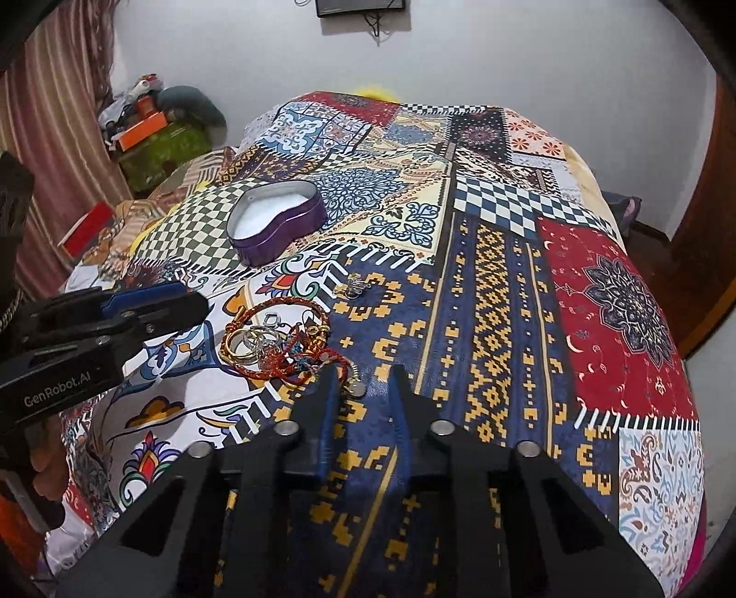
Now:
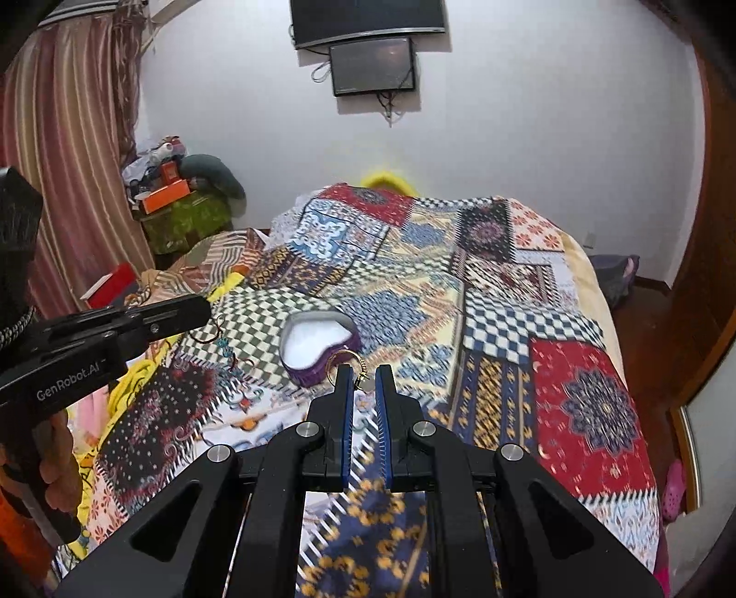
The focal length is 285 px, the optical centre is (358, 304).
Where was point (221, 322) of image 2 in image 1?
[176, 218]
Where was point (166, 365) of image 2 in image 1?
[122, 276]
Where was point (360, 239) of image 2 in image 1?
[338, 134]
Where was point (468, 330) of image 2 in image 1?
[458, 193]
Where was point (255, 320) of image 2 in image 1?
[212, 209]
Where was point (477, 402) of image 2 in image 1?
[476, 271]
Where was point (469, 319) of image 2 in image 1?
[461, 184]
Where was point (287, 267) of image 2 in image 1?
[256, 164]
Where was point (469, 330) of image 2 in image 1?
[460, 193]
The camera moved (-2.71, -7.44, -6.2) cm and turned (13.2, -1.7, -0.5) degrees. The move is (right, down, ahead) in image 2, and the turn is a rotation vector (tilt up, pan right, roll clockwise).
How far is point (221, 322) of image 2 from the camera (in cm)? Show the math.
In image 1: (176, 218)
Lens distortion: too large to triangulate
Estimated depth: about 42.0 cm
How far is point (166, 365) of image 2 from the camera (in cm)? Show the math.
In image 1: (122, 276)
Lens distortion: too large to triangulate
Estimated depth: about 41.0 cm
